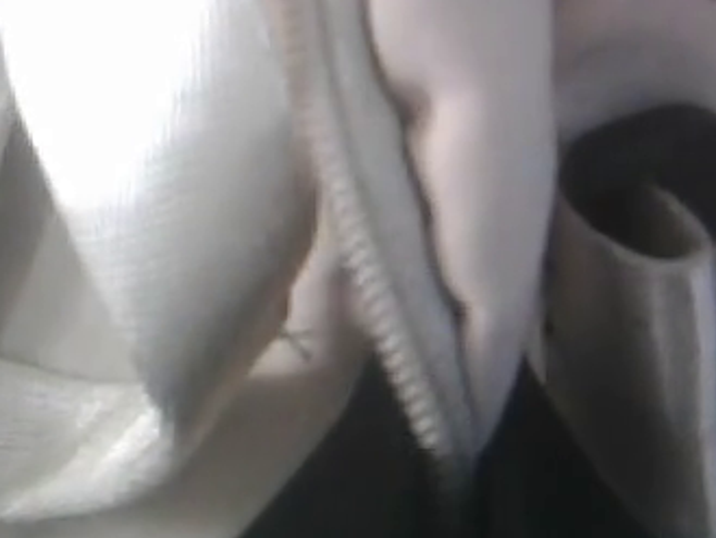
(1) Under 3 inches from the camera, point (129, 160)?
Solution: no
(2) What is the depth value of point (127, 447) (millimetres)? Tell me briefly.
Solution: The range from the camera to point (127, 447) is 149 millimetres.
